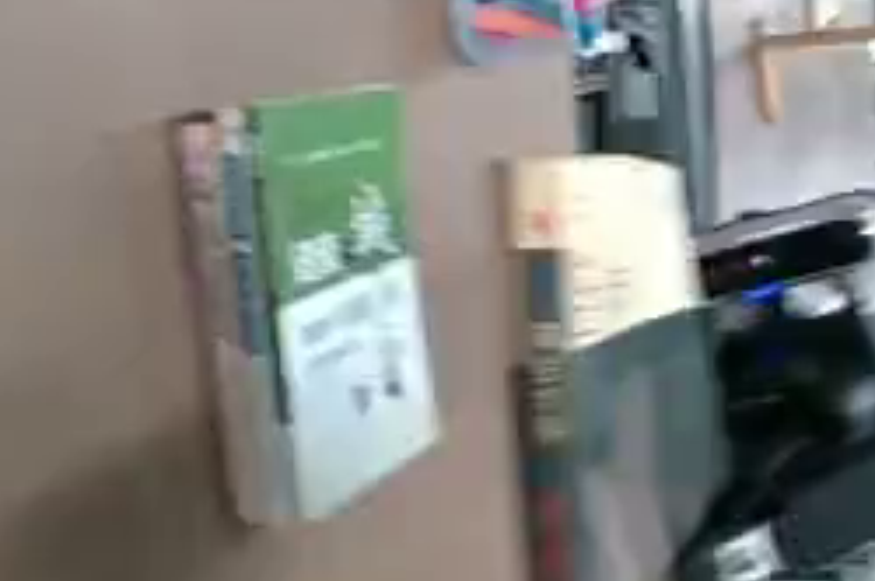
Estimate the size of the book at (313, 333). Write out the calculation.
True size ≈ 23.9 cm
Edges: (285, 98), (334, 508)
Size in the image = √((334 − 285)² + (508 − 98)²) = 413 px
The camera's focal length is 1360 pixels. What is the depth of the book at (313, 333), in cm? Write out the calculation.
Depth = focal length × true size / size in the image = 1360 × 23.9 / 413 = 78.7 cm
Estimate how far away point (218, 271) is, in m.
0.743
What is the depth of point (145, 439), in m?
0.696
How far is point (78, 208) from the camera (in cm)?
65.0
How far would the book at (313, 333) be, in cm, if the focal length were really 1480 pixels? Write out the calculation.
Depth = focal length × true size / size in the image = 1480 × 23.9 / 413 = 85.6 cm
